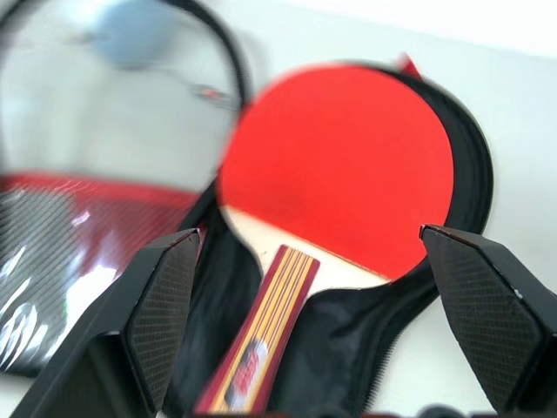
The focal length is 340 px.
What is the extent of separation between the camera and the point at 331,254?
210mm

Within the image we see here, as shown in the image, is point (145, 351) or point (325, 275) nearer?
point (145, 351)

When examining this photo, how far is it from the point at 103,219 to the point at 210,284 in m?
0.094

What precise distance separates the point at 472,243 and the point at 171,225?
0.192 m

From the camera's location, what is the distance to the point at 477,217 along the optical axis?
0.733ft

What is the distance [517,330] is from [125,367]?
73 millimetres

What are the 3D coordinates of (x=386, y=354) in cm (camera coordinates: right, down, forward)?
(6.5, 8.5, 19.8)

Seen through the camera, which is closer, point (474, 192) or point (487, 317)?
point (487, 317)

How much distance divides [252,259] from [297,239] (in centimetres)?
3.0

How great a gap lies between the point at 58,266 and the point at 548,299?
25.9cm

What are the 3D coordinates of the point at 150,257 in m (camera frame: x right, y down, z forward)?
(-0.028, 0.011, 0.076)

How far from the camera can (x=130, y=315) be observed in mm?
62

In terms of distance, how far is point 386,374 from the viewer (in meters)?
0.194

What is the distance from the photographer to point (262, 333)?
19.3cm

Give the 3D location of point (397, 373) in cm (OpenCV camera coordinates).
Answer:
(7.0, 9.3, 19.3)

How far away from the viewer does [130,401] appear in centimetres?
6.5

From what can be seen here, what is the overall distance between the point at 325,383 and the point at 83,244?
0.596 ft

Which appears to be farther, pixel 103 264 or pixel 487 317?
pixel 103 264

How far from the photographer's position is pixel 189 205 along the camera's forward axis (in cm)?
23.9

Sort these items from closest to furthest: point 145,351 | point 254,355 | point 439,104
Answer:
point 145,351 < point 254,355 < point 439,104

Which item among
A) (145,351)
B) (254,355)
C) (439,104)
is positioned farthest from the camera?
(439,104)

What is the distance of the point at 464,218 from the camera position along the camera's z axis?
8.79 inches

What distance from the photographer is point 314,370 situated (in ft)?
0.636
